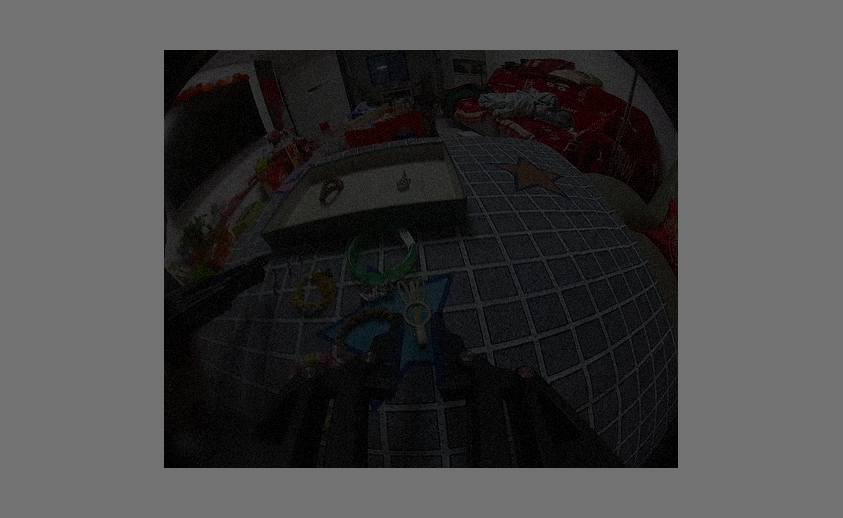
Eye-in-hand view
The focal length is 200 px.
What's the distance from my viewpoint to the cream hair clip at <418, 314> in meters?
~0.137 meters

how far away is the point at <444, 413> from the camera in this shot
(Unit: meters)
~0.114 meters

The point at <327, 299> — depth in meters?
~0.180 meters

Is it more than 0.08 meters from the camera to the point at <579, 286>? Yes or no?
yes

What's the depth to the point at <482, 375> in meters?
~0.062 meters

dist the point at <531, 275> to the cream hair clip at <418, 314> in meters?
~0.120 meters

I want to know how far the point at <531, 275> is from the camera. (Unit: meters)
~0.171 meters

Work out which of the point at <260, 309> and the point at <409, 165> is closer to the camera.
the point at <260, 309>

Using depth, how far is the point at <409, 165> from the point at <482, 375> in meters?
~0.355 meters

